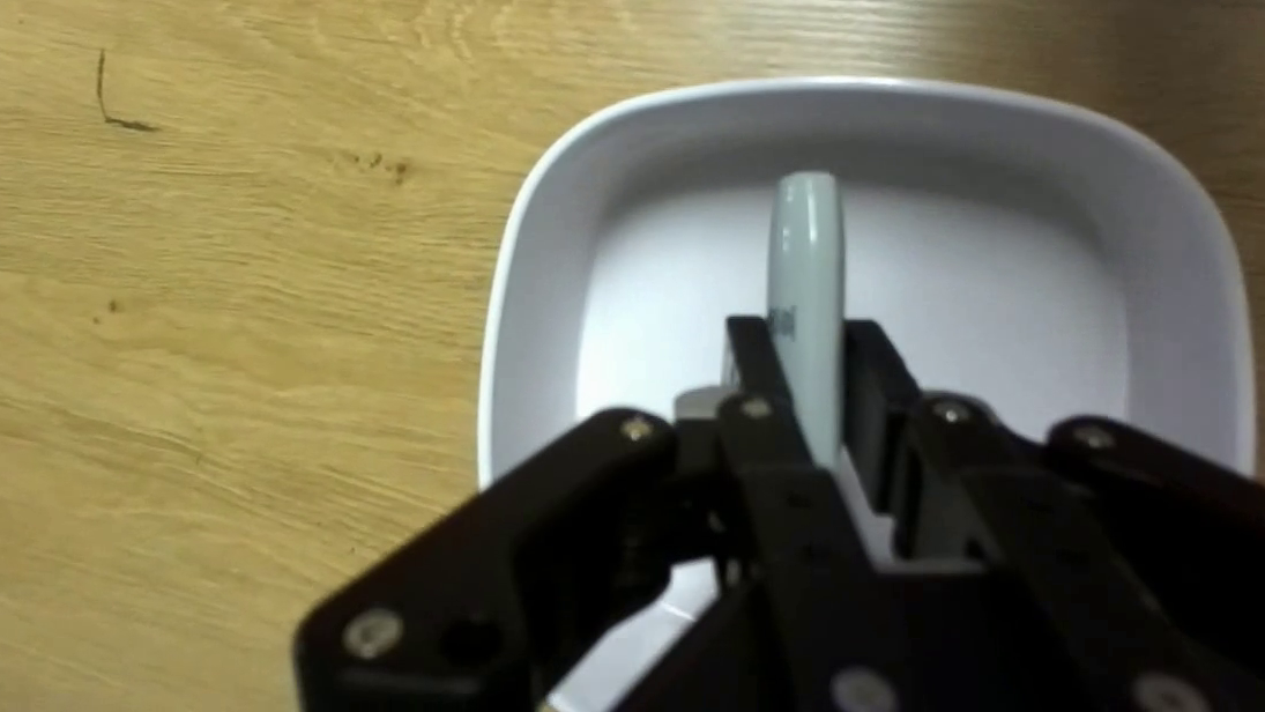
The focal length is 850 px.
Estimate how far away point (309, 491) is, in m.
0.31
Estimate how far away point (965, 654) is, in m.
0.08
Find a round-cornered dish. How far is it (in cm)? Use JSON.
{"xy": [986, 284], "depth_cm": 24.5}
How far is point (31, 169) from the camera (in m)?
0.34
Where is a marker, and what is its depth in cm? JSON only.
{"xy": [806, 238], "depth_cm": 16.7}
